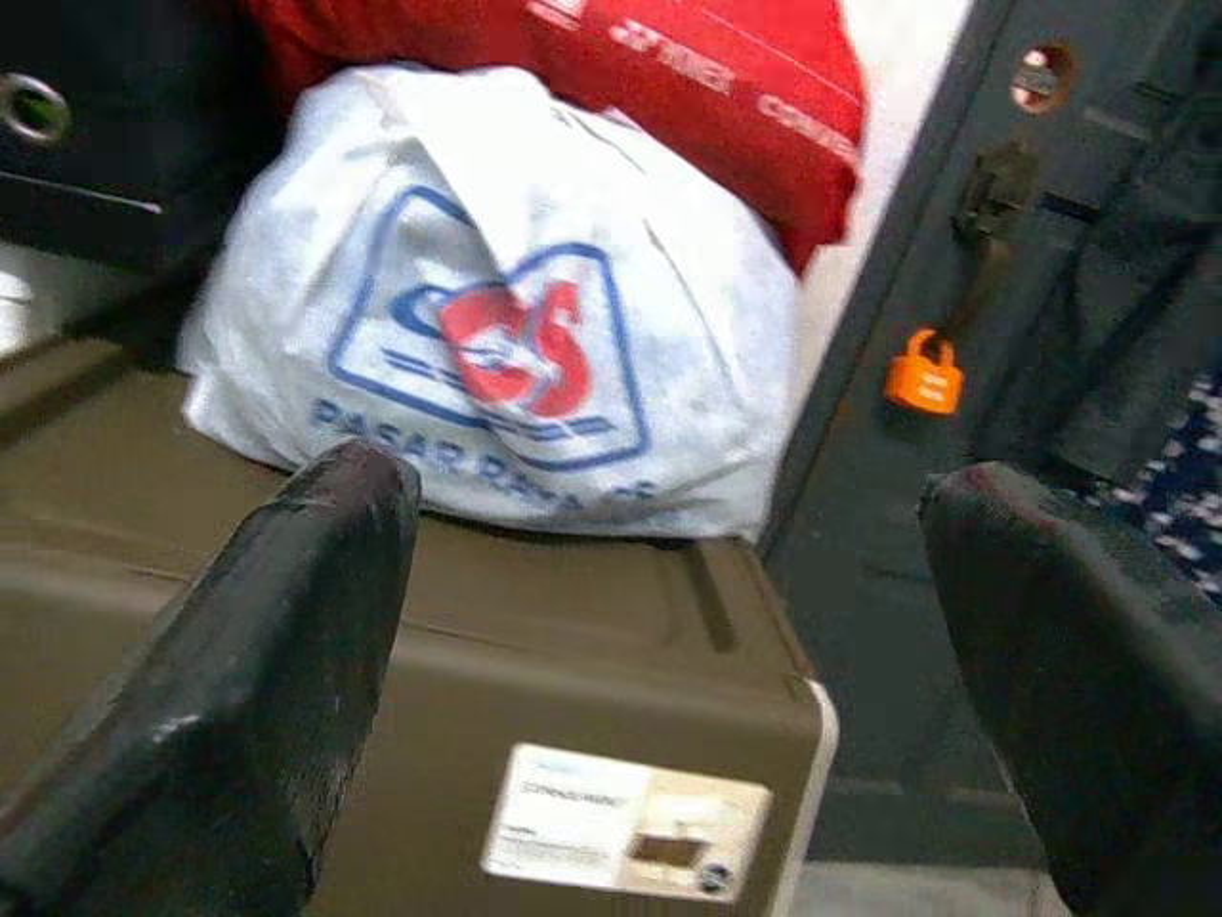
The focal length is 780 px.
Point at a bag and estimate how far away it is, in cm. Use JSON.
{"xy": [472, 276], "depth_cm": 34.8}
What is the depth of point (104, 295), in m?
0.408
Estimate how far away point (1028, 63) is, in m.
0.672
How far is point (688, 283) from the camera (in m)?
0.392
